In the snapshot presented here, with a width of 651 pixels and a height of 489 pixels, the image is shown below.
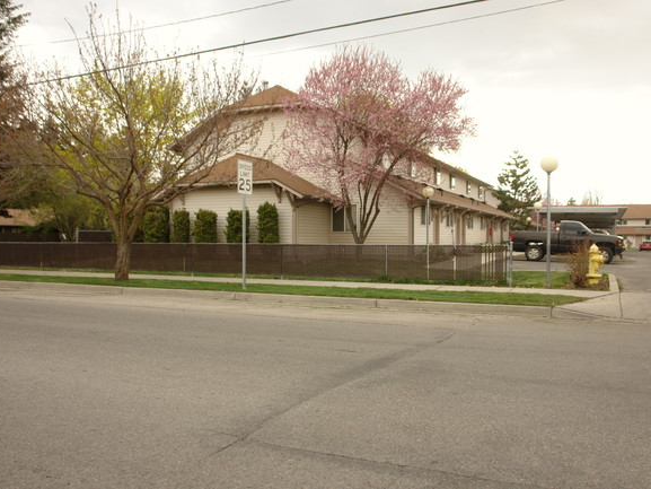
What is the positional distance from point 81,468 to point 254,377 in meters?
2.26

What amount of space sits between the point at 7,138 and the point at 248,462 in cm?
1555

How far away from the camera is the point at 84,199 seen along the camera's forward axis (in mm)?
35485

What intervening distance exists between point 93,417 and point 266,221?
646 inches

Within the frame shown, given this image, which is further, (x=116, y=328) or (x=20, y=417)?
(x=116, y=328)

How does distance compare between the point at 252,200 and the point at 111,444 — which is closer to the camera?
the point at 111,444

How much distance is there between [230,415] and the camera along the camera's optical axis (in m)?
4.40

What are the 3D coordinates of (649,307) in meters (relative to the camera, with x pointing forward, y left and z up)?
(10.35, -6.57, -1.28)

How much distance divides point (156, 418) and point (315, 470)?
5.44 feet

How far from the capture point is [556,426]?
410cm

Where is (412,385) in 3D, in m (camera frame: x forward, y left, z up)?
(5.22, -0.88, -1.43)

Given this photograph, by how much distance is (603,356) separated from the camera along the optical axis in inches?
256

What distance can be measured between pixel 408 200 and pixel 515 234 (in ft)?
22.9

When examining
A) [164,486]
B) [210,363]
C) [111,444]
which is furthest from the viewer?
[210,363]

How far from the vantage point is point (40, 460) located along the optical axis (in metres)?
3.57

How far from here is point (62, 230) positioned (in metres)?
37.8

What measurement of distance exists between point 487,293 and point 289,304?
15.6ft

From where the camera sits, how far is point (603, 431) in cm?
398

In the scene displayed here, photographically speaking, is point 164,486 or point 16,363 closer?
point 164,486

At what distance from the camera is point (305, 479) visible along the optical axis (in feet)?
10.7

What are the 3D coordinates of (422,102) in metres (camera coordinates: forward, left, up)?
(19.64, -3.72, 5.45)

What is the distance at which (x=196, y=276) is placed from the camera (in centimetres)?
1776

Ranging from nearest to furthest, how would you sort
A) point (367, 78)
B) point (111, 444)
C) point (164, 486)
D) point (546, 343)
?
1. point (164, 486)
2. point (111, 444)
3. point (546, 343)
4. point (367, 78)
